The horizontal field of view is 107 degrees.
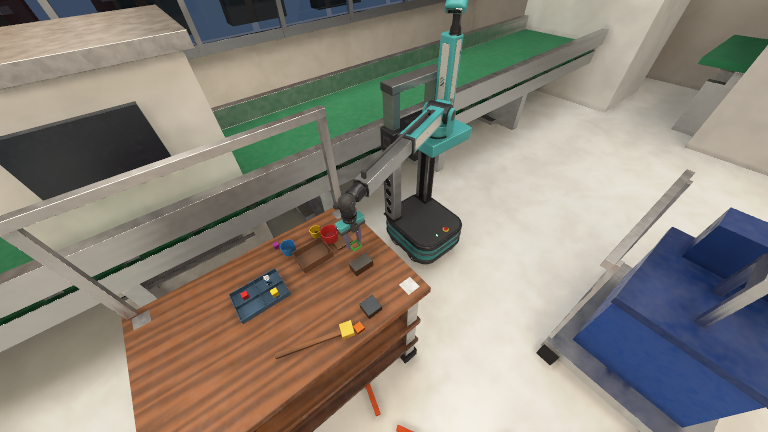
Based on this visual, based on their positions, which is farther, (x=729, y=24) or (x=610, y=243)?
(x=729, y=24)

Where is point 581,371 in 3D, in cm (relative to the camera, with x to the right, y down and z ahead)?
(112.4, 88.5, 164.2)

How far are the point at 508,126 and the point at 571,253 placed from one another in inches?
81.77

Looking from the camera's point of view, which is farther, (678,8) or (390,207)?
(678,8)

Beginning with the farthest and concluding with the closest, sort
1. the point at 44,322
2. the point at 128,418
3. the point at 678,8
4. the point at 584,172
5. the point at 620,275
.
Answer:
the point at 678,8 > the point at 584,172 > the point at 620,275 > the point at 128,418 > the point at 44,322

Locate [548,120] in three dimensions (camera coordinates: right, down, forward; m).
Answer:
(2.267, -1.316, 3.975)

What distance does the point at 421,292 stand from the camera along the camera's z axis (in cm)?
128.2

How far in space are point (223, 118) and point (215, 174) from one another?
2.849 ft

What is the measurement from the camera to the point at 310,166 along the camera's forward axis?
195.4cm

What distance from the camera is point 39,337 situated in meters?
2.08

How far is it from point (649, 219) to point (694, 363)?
2.101ft

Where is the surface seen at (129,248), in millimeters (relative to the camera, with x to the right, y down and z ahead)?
(-1346, 172, 1526)

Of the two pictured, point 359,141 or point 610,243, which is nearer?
point 359,141

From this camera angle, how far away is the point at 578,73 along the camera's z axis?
4094 mm

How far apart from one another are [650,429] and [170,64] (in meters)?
3.02

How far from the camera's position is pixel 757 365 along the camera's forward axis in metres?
1.17

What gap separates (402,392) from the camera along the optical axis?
1756 millimetres

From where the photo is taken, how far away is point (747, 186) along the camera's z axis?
2911 mm

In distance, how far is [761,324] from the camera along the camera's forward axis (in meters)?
1.28

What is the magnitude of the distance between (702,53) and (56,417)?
797.2 cm

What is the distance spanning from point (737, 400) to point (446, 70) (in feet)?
6.55

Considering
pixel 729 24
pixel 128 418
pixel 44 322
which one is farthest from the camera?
pixel 729 24

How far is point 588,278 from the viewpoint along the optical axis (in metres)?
2.25
